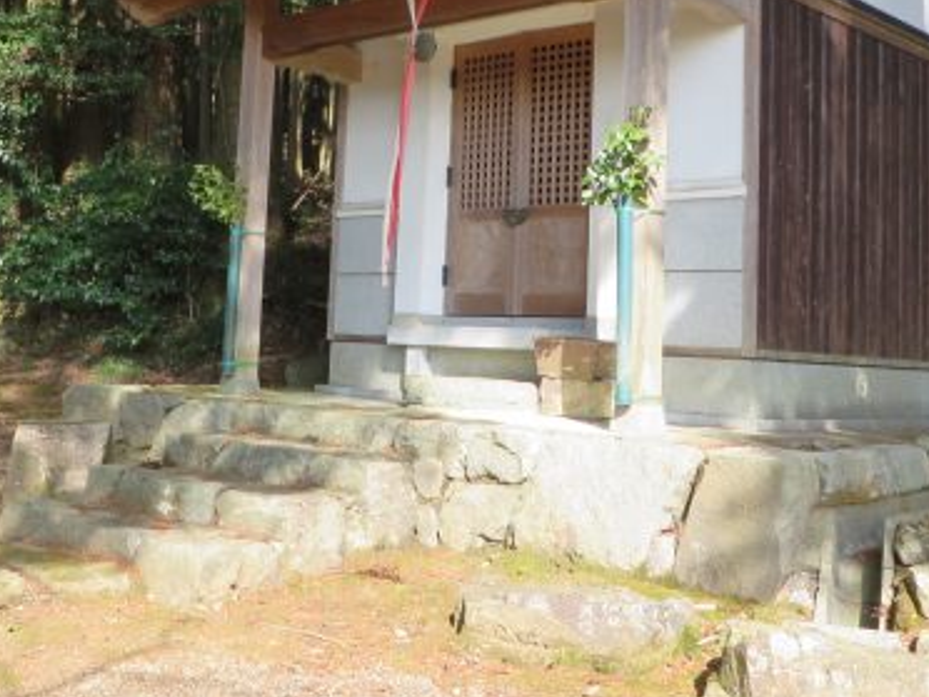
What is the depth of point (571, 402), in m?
5.738
